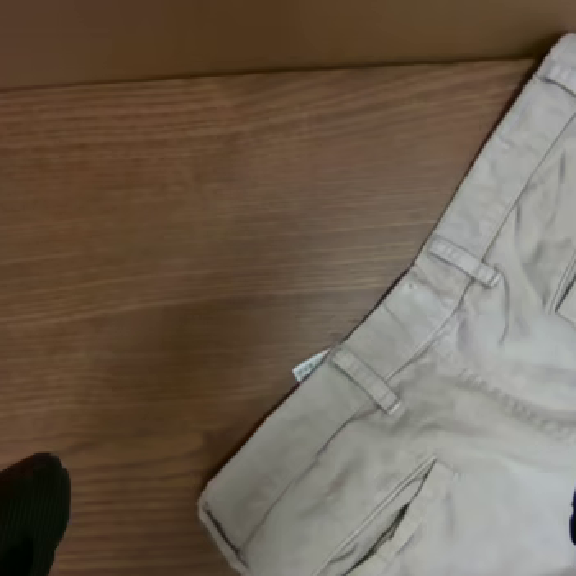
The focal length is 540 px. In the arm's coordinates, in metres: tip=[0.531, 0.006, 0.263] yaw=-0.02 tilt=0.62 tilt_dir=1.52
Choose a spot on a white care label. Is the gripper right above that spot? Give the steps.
White care label: at (306, 368)
Spot straight below the gripper: (312, 410)
Gap right in the image ≈ -0.005 m
Gap up in the image ≈ 0.028 m
Image right, in the arm's axes = (cos(yaw), sin(yaw)) = (cos(-0.02), sin(-0.02)) = (1.000, -0.020)
Image up, in the arm's axes = (-sin(yaw), cos(yaw)) = (0.020, 1.000)
Move = gap right * image right + gap up * image up = -0.005 * (1.000, -0.020) + 0.028 * (0.020, 1.000) = (-0.004, 0.028) m
Target = tip + move = (0.531, 0.006) + (-0.004, 0.028) = (0.527, 0.034) m
Length of the move = sqrt((-0.004)^2 + 0.028^2) = 0.028 m
Lined up (within 0.02 m)? 0.028 >= 0.02, so no
